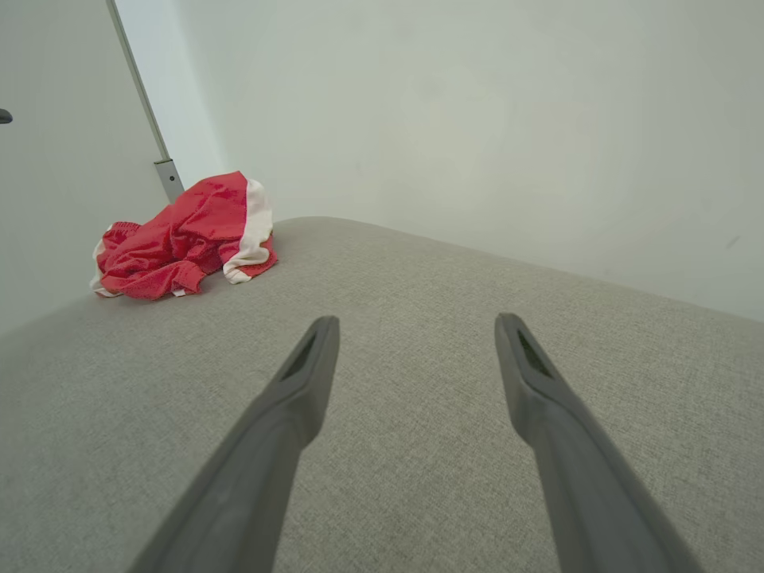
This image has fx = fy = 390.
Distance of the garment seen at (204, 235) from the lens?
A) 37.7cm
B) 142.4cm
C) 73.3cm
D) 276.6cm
A) 37.7cm
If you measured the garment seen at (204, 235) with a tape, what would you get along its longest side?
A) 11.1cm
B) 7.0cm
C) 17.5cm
C) 17.5cm
